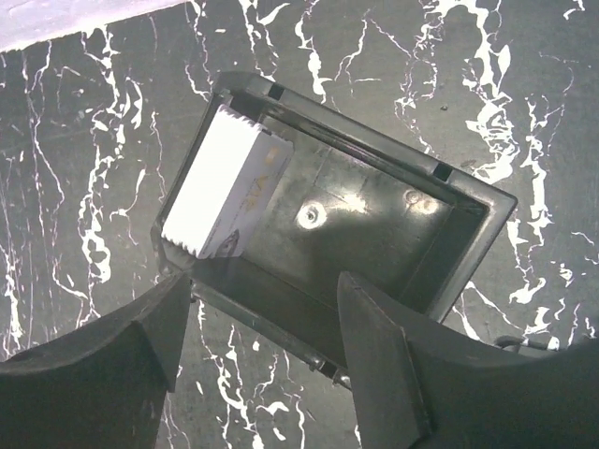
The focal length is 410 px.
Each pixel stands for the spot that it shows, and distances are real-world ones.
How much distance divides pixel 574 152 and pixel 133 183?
11.74 inches

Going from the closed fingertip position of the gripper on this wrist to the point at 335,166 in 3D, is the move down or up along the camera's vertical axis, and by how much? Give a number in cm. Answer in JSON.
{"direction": "up", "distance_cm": 6.0}

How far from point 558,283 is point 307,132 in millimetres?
182

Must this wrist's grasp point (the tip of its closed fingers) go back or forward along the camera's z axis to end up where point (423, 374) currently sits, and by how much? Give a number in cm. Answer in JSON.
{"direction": "back", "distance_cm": 7.8}

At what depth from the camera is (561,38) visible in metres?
0.25

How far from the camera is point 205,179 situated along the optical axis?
0.24m

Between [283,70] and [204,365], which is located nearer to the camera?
[283,70]

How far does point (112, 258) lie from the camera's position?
31.6cm

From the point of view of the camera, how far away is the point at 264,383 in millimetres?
298

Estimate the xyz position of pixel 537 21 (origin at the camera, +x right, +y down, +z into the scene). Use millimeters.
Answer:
(141, -120, 252)

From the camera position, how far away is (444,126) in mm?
264

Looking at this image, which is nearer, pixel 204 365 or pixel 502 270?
pixel 502 270

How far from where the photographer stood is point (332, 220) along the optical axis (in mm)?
278

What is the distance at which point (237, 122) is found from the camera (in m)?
0.23

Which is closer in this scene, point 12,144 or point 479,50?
point 479,50

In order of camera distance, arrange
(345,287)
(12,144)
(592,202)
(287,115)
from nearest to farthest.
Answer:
(345,287) → (287,115) → (592,202) → (12,144)

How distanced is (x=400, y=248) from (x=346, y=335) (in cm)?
14.5

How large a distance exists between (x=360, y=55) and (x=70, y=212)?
0.840ft

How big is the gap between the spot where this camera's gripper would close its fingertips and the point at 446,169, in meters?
0.10

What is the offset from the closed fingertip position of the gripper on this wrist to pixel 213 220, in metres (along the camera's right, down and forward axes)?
(-0.037, -0.023, 0.089)

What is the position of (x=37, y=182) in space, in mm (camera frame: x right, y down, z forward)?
(-222, -35, 326)

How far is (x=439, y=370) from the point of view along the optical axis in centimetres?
6.4

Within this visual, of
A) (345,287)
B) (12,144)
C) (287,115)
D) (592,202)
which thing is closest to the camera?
(345,287)

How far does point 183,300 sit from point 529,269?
21.9 centimetres

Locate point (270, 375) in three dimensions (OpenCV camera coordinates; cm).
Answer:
(-2.1, 11.1, 29.7)

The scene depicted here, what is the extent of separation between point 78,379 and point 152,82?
0.28 meters

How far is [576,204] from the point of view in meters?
0.25
